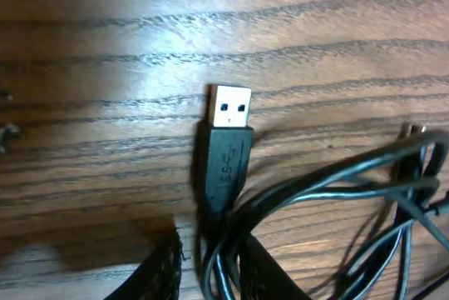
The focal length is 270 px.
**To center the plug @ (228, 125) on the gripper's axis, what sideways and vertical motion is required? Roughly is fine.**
The gripper should go 0.01 m to the right and 0.04 m up.

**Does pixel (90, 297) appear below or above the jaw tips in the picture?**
In the picture, pixel (90, 297) is below the jaw tips.

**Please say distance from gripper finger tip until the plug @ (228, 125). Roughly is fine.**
0.04 m from the fingertips.

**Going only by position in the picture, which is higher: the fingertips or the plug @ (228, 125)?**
In the picture, the plug @ (228, 125) appears higher than the fingertips.

